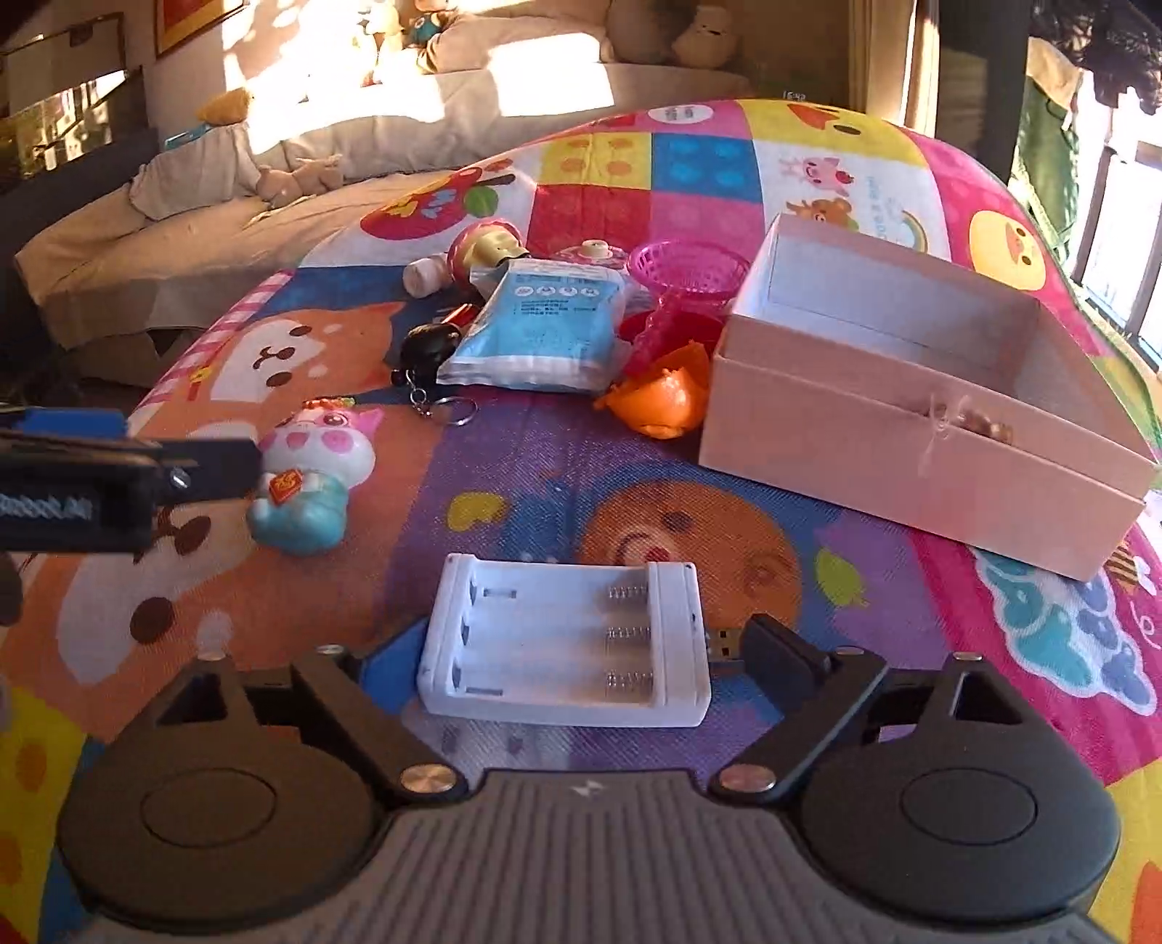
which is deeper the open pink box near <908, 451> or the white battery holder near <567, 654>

The open pink box

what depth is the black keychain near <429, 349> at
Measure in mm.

Approx. 243 mm

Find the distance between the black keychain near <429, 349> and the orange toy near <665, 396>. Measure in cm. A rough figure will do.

Approx. 12 cm

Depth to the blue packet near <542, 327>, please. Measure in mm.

Approx. 235 mm

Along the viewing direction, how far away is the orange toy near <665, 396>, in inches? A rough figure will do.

Approx. 8 in

